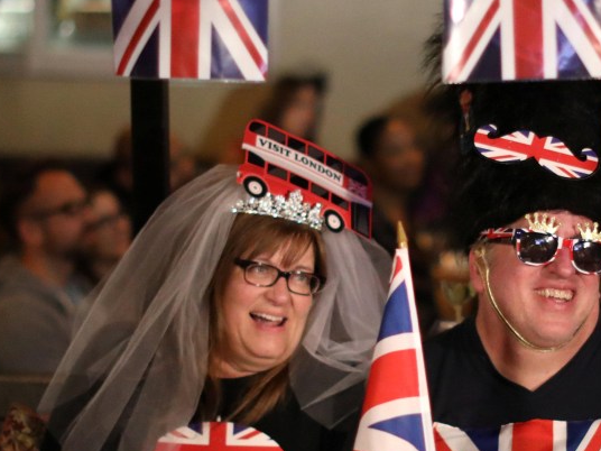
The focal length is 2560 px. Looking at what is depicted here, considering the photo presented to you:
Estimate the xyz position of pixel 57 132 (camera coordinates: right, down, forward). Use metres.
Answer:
(-1.69, -0.64, 17.83)

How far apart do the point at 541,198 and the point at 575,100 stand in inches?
19.3

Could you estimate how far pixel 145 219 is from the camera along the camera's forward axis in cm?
745

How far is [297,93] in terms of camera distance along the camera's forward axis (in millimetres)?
13684

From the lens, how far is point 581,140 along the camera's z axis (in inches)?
241

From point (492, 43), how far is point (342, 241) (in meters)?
0.62

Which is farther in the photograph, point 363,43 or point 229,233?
point 363,43

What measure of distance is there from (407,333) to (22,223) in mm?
4508

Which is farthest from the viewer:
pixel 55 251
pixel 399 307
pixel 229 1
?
pixel 55 251

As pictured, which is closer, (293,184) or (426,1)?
(293,184)

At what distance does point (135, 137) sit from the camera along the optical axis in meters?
7.47

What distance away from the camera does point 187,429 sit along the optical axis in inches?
238

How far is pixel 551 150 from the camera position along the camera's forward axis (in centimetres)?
601

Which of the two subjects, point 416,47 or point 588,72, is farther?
point 416,47

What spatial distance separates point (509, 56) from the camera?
630cm

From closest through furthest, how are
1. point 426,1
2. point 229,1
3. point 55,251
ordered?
point 229,1
point 55,251
point 426,1

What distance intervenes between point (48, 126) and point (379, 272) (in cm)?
1141

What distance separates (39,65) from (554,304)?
1230cm

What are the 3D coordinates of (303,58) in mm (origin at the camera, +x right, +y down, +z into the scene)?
(19, -1120, 17209)

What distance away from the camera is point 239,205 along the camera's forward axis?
6.18 metres

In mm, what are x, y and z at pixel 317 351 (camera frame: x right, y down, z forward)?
(43, 310, 6305)

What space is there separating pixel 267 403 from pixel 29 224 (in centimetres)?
370

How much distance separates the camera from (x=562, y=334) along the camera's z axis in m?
5.76
